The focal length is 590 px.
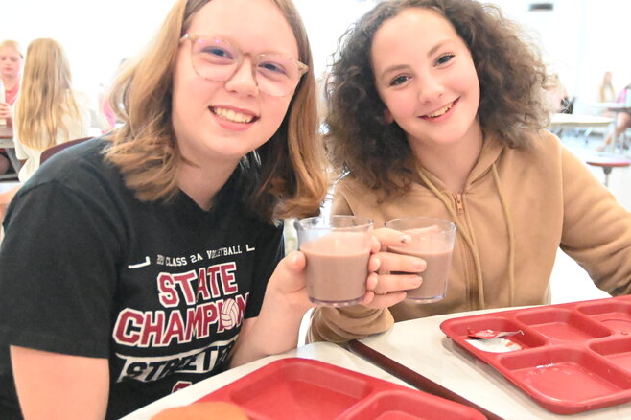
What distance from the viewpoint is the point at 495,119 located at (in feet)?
6.03

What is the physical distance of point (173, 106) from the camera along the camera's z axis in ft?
4.43

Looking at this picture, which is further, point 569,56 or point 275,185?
point 569,56

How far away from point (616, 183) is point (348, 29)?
24.8ft

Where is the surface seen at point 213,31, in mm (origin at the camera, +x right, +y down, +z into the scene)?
(-222, -389, 1276)

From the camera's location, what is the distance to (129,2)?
1210 centimetres

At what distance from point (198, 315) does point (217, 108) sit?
18.0 inches

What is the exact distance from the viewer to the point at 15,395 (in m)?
1.23

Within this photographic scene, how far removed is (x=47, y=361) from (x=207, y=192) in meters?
0.52

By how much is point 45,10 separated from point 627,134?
12621 mm

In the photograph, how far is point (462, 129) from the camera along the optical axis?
1.68 meters

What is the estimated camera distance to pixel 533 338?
1.31 m

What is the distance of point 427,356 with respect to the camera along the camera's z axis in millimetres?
1246

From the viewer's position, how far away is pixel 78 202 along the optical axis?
1140mm

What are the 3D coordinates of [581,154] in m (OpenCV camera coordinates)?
(4.75, -0.99, 10.41)

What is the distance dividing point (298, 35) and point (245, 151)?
1.07 feet

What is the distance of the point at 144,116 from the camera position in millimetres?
1344

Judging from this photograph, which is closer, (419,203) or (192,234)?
(192,234)

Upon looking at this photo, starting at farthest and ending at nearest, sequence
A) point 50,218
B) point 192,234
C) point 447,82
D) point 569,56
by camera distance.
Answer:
point 569,56
point 447,82
point 192,234
point 50,218

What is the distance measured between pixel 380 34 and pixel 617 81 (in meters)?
14.5

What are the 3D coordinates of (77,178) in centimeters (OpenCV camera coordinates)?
(-47, -6, 117)

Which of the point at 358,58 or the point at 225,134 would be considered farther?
the point at 358,58

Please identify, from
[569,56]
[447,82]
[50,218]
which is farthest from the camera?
[569,56]
